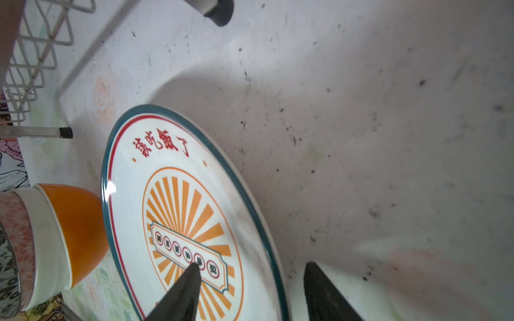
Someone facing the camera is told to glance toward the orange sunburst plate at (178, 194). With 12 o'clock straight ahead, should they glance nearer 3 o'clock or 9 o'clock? 3 o'clock.
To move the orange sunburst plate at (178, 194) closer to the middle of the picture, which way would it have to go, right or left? Right.
